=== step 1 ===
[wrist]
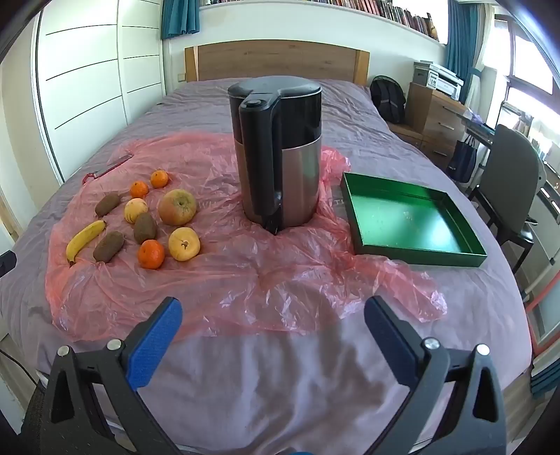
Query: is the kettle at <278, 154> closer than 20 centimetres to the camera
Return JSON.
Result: {"value": false}
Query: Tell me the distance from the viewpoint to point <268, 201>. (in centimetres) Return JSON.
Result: {"value_cm": 25.5}
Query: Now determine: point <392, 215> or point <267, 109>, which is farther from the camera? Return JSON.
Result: {"value": "point <392, 215>"}
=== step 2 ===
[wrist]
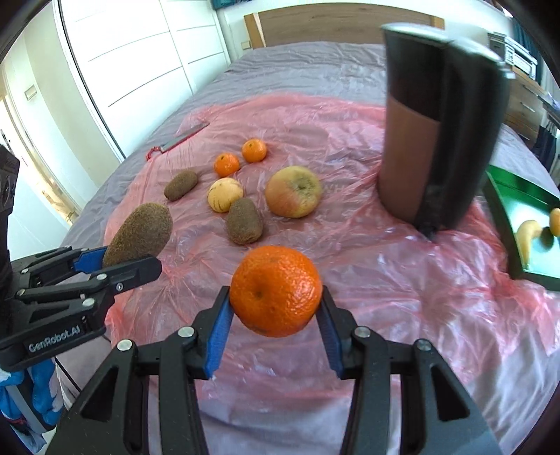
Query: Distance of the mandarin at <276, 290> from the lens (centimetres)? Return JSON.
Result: {"value_cm": 9.0}
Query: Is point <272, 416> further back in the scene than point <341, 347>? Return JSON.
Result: {"value": true}
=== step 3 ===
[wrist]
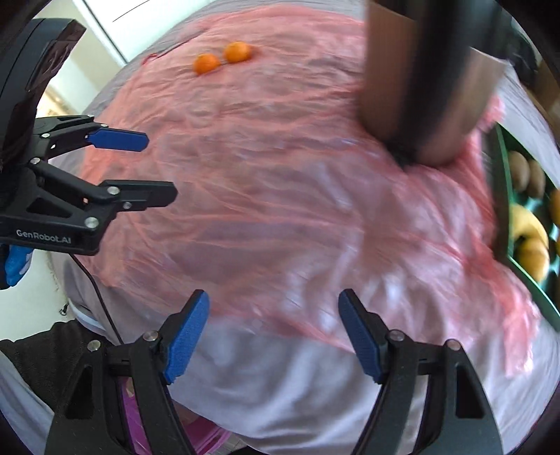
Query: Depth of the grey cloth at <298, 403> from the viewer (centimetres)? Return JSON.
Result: {"value_cm": 13.7}
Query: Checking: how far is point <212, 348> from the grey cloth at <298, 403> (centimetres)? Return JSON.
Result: {"value_cm": 8.6}
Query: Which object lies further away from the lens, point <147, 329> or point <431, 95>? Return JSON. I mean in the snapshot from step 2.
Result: {"value": "point <147, 329>"}
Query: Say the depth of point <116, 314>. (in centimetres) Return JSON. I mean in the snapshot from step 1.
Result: {"value_cm": 21.5}
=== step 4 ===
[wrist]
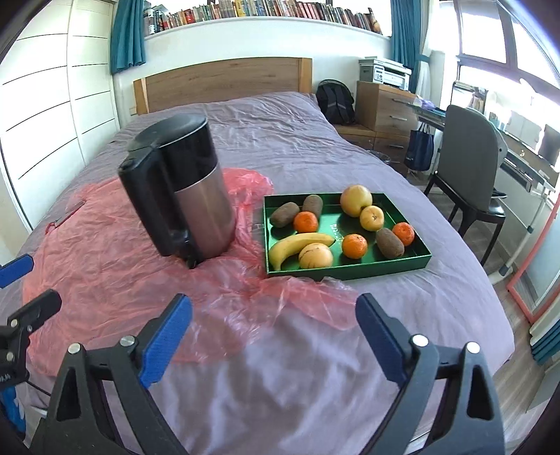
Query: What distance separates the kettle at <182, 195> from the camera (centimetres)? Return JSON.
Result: {"value_cm": 27.6}
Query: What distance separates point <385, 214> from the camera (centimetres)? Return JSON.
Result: {"value_cm": 44.9}
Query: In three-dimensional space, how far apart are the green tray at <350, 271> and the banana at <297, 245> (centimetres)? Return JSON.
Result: {"value_cm": 9.5}
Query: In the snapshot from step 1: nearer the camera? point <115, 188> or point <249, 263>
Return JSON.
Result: {"value": "point <249, 263>"}
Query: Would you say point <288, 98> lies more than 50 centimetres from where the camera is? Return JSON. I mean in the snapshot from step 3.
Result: {"value": false}
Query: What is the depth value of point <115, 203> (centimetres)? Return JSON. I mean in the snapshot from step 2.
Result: {"value_cm": 41.5}
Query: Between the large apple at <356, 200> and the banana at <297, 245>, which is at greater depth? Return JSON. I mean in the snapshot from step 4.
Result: {"value": "large apple"}
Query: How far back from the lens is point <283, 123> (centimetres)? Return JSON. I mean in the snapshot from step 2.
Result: {"value_cm": 38.5}
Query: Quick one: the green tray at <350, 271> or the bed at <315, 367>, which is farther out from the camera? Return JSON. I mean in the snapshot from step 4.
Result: {"value": "green tray"}
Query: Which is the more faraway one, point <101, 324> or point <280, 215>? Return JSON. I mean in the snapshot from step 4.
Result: {"value": "point <280, 215>"}
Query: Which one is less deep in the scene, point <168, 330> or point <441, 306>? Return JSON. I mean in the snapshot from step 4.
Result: {"value": "point <168, 330>"}
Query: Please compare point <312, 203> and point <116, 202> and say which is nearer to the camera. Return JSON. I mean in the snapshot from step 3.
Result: {"value": "point <116, 202>"}
